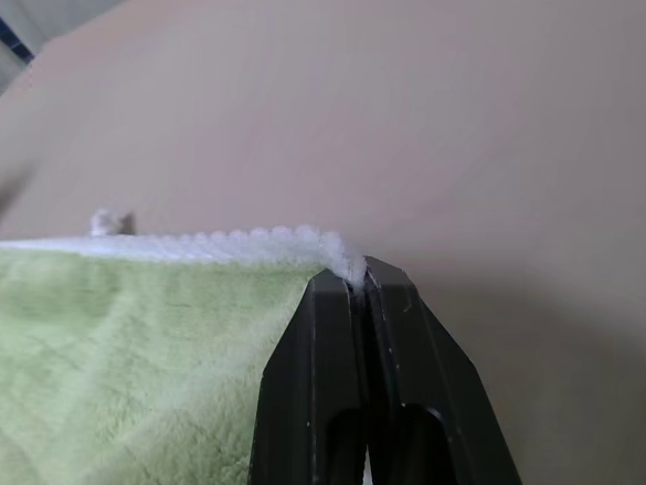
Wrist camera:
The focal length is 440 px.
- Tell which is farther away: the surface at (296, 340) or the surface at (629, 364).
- That's the surface at (629, 364).
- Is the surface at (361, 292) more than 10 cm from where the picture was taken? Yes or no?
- No
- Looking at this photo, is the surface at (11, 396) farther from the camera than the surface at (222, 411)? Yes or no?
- Yes
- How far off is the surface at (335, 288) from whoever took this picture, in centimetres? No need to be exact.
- Around 8 cm.
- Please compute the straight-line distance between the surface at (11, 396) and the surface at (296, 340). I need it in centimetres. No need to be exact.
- The distance is about 18 cm.
